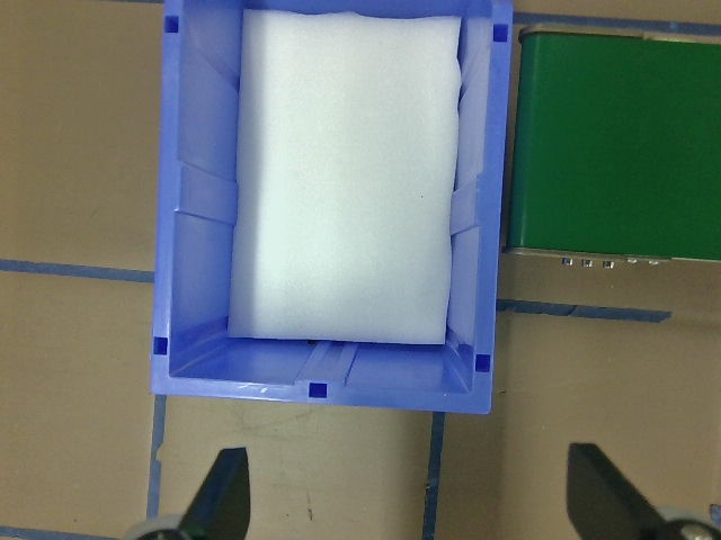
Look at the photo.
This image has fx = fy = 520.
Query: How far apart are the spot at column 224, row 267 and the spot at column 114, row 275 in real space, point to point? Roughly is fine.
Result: Approx. 5 inches.
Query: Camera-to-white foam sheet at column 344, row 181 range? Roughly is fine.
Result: Approx. 16 inches.
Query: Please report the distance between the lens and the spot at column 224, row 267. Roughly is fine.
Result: Approx. 15 inches.
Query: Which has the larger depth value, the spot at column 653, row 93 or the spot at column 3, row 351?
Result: The spot at column 3, row 351.
